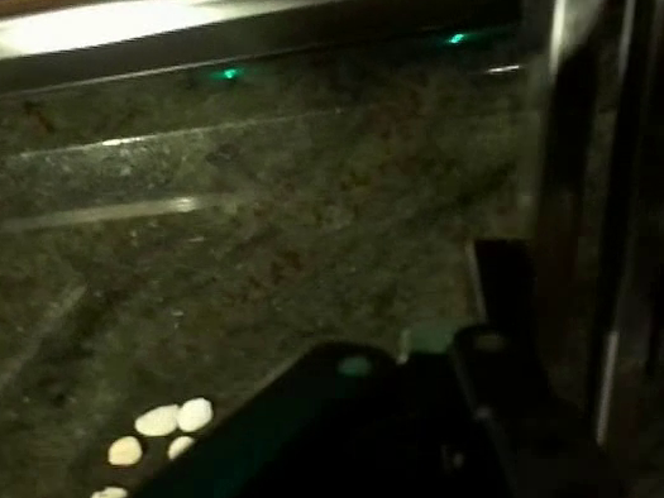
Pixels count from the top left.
Q: What is the distance between the camera and the group at (x=158, y=421), in m?
A: 0.397 m
Q: Depth check: which is nearer the camera, pixel (x=288, y=431) or pixel (x=210, y=39)?
A: pixel (x=288, y=431)
Q: Say the depth of pixel (x=55, y=110). (Unit: m)
A: 0.340 m
Q: Hey, which is nearer the camera, pixel (x=81, y=415) or pixel (x=167, y=89)?
A: pixel (x=167, y=89)
Q: How far does the camera sit from pixel (x=314, y=378), in m?
A: 0.119 m
